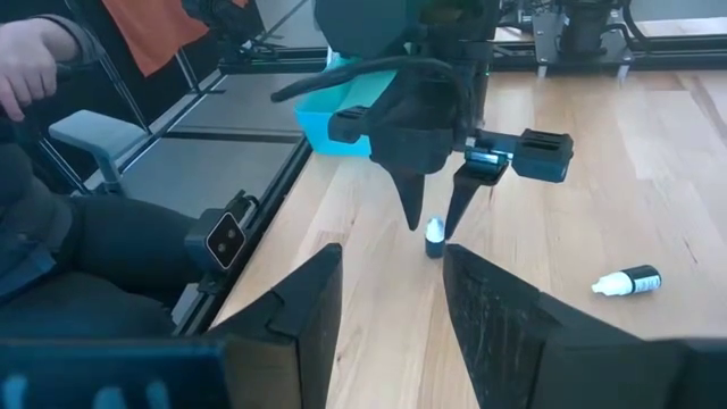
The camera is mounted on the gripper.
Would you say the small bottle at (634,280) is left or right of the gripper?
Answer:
right
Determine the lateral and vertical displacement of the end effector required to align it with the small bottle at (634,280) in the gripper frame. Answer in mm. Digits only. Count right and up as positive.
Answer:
203, -102
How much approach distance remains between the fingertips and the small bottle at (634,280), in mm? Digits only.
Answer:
149
